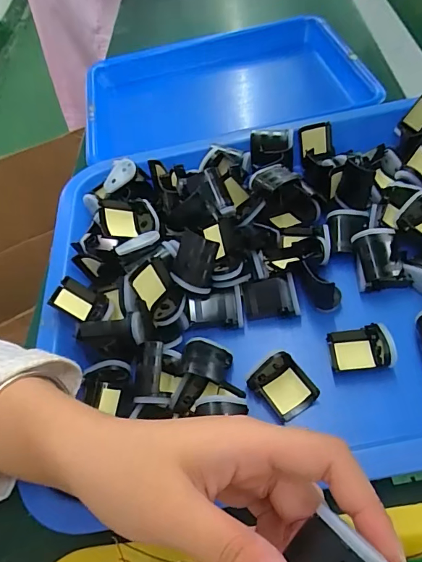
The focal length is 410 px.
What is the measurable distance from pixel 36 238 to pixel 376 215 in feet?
2.598

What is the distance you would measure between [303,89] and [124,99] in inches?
10.72

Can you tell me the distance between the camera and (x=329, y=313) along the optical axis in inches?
12.53

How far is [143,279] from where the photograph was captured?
30.2 cm

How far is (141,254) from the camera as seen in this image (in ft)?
1.069

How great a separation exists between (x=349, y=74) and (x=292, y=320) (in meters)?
0.456

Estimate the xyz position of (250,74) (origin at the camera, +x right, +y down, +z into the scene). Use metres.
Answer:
(0.060, -0.300, 0.628)

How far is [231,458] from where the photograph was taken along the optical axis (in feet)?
0.497

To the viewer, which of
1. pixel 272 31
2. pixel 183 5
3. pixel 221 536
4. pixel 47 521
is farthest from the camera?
pixel 183 5

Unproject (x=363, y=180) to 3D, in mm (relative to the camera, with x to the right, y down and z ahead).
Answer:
(133, -85, 353)

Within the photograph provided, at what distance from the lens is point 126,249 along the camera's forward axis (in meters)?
0.328

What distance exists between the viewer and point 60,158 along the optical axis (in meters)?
0.846

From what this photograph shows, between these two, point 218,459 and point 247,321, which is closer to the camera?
point 218,459

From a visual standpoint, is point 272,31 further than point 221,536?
Yes

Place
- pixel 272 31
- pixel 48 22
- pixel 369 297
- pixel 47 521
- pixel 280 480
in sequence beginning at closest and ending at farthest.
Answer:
pixel 280 480, pixel 47 521, pixel 369 297, pixel 272 31, pixel 48 22

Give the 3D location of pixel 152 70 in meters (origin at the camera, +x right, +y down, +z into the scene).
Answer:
(-0.079, -0.292, 0.610)

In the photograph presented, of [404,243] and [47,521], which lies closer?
[47,521]

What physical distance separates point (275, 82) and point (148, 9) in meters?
0.533

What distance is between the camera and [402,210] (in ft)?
1.093

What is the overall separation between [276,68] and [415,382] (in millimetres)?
518

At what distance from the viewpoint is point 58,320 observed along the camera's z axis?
316mm

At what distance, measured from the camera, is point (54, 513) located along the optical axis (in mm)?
229

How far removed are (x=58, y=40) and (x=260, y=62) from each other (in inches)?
31.29
